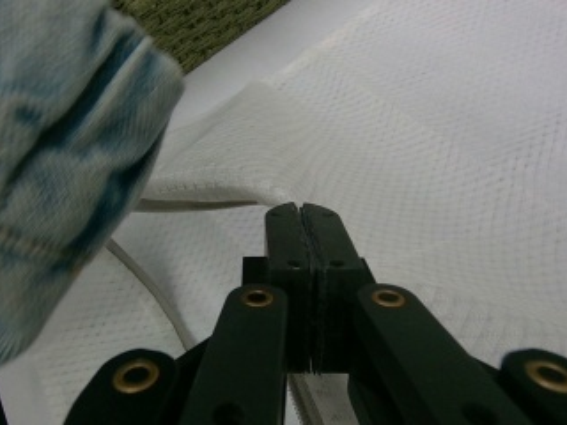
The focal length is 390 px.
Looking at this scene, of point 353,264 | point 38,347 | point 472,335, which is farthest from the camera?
point 38,347

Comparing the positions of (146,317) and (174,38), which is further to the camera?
(174,38)

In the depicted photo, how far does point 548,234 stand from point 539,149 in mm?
58

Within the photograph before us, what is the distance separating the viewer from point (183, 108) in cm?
32.3

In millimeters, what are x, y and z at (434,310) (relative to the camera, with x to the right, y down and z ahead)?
(81, 53, 210)

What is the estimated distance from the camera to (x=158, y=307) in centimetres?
24.0

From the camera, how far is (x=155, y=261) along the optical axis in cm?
25.5

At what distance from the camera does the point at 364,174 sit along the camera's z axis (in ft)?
0.85

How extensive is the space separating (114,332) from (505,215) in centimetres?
24.7

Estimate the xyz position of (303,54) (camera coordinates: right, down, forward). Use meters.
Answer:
(0.017, -0.134, 0.326)

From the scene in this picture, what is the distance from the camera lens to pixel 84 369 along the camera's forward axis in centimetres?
22.9

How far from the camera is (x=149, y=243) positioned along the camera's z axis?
262 millimetres

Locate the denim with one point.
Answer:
[4, 177]

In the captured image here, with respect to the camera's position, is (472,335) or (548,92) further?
(548,92)

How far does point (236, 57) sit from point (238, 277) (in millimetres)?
207

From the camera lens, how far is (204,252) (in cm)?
25.1

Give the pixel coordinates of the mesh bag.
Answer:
(465, 133)

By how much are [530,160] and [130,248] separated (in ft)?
0.87

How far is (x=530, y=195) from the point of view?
232 mm
